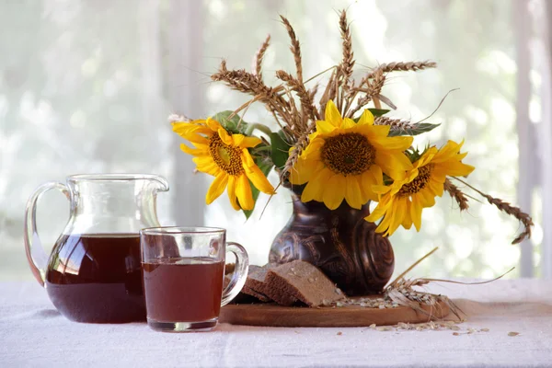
<question>Taking 60 centimeters as the threshold, is the bouquet of sunflowers beyond it from the camera? Return a boolean.</question>
<answer>true</answer>
<question>Depth of the round wooden board at [326, 316] from the viewer?</question>
<answer>94.4 centimeters</answer>
<question>Is the glass mug nearer to the camera than the brown ceramic vase, or the other way round?</question>
<answer>the glass mug</answer>
<question>Can you tell how far the glass pitcher is from the camera?</question>
<answer>95.4 centimeters</answer>
